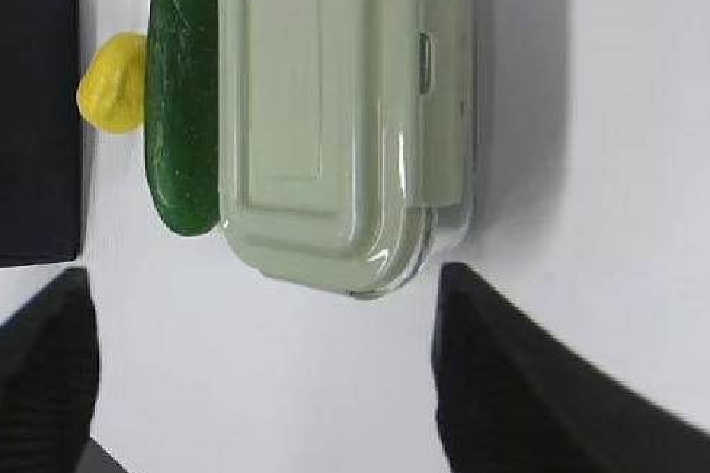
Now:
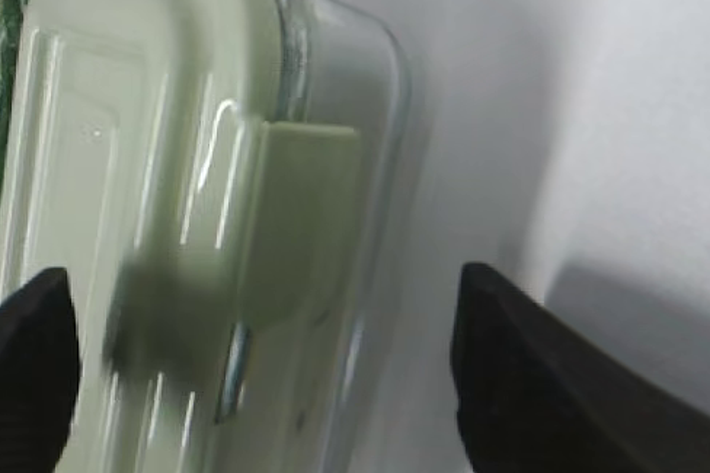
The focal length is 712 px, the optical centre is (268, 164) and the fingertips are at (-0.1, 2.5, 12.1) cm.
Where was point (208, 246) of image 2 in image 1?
out of view
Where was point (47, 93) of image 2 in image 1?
out of view
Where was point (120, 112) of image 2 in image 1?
out of view
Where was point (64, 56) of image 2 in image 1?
out of view
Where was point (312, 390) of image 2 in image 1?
[463, 91]
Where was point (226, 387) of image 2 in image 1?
[423, 71]
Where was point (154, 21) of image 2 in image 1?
out of view
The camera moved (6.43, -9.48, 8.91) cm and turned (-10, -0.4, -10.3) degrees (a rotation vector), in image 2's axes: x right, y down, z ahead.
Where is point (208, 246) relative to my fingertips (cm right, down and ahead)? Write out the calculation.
Same point in image 1: out of view, so can't triangulate
Estimated depth ≈ 11.9 cm
Right of the camera = (x − centre x) × depth / focal length = (208 − 268) × 11.9 / 712 = -1.0 cm
Down from the camera = (y − centre y) × depth / focal length = (246 − 164) × 11.9 / 712 = 1.4 cm
From the fingertips = (right, down, depth) − fingertips = (-1.0, 1.4, 11.9) − (-0.1, 2.5, 12.1) = (-0.9, -1.1, -0.2) cm
Between the fingers? maybe
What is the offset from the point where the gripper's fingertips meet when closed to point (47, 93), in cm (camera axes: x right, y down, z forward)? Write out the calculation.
Same point in image 1: out of view, so can't triangulate
Estimated depth ≈ 16.6 cm
Right of the camera = (x − centre x) × depth / focal length = (47 − 268) × 16.6 / 712 = -5.2 cm
Down from the camera = (y − centre y) × depth / focal length = (93 − 164) × 16.6 / 712 = -1.7 cm
From the fingertips = (right, down, depth) − fingertips = (-5.2, -1.7, 16.6) − (-0.1, 2.5, 12.1) = (-5.1, -4.2, 4.5) cm
Between the fingers? no
